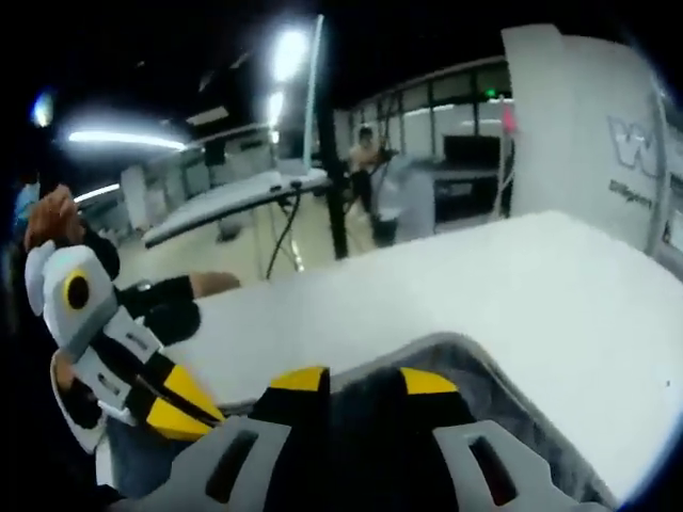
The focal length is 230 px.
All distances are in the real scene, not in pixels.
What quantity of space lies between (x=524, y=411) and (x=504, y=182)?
2.488 m

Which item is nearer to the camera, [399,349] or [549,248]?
[399,349]

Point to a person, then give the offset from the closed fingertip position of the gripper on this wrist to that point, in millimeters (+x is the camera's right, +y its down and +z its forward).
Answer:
(368, 161), offset (129, -1205, 2174)

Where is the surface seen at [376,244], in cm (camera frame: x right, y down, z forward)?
(19.5, -20.4, 216.7)

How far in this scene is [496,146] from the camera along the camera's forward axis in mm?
1839

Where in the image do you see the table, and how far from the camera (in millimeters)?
[428, 288], 260 millimeters

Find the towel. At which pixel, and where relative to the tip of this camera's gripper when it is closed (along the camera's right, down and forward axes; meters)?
(498, 376), offset (0.098, 0.029, 0.005)

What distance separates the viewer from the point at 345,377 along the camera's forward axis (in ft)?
0.496

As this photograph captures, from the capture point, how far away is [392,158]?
79.54 inches

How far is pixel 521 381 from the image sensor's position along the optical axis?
0.129 m

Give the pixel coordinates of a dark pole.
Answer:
[331,161]

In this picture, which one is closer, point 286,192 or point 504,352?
point 504,352

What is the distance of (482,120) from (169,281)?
12.175 feet

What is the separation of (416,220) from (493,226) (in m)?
1.572

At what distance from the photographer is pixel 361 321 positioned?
0.222 m

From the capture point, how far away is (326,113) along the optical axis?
36.7 centimetres

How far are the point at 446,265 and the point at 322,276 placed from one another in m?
0.175

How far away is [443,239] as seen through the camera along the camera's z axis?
1.268 feet

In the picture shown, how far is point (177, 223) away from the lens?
0.211m

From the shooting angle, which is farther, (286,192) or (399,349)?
(286,192)

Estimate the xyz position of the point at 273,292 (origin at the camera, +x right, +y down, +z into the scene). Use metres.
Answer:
(-0.106, 0.035, 0.277)
